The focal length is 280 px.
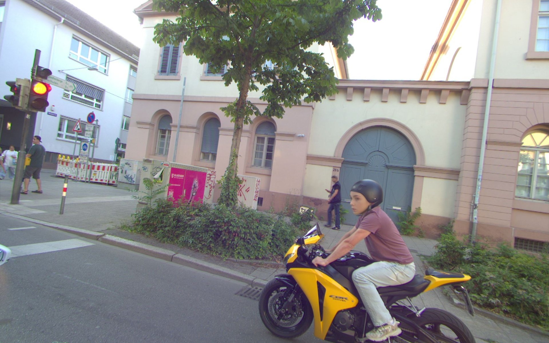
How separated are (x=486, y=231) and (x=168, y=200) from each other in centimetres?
978

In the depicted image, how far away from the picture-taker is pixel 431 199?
1023 cm

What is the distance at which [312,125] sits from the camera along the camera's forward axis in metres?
11.7

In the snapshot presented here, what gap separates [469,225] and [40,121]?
26333 millimetres

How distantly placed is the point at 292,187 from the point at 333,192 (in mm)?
2105

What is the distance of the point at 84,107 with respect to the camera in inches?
908

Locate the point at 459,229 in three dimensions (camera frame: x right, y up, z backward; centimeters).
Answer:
(615, -162, -946)

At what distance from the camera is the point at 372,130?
11201 millimetres

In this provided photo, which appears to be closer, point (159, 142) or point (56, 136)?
point (159, 142)

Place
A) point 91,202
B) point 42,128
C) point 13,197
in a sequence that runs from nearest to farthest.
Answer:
point 13,197, point 91,202, point 42,128

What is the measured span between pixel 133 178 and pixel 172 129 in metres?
2.87

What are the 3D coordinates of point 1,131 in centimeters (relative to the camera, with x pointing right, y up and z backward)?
(-2054, 345, -2114)

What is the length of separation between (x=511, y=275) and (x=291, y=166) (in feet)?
25.3

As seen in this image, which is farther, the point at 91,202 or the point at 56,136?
the point at 56,136

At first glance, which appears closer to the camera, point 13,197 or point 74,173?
point 13,197

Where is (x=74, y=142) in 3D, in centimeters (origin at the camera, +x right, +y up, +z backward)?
(-1626, 288, -2283)

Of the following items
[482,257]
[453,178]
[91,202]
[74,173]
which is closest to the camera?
[482,257]

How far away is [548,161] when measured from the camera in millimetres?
9305

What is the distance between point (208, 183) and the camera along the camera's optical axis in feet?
31.1

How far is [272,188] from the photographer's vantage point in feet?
38.4

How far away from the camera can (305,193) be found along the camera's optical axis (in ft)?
38.3

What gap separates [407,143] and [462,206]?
9.31 ft

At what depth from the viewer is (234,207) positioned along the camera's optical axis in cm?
589
